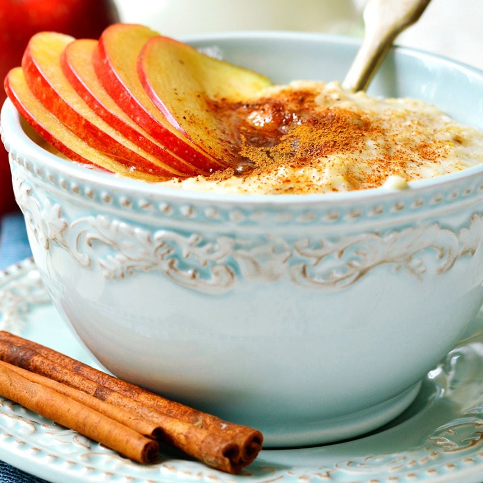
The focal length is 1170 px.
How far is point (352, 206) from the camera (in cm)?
29.7
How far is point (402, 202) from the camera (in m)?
0.300
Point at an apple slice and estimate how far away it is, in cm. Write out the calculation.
Position in the image: (77, 108)
Opposite edges: (26, 49), (161, 178)
Span in pixels = sqrt((161 - 26)^2 + (178 - 49)^2) = 187 px
Actual span ≈ 5.8 cm
Depth = focal length * actual span / span in pixels = 1170 * 5.8 / 187 = 36.3 cm
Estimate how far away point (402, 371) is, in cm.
33.3
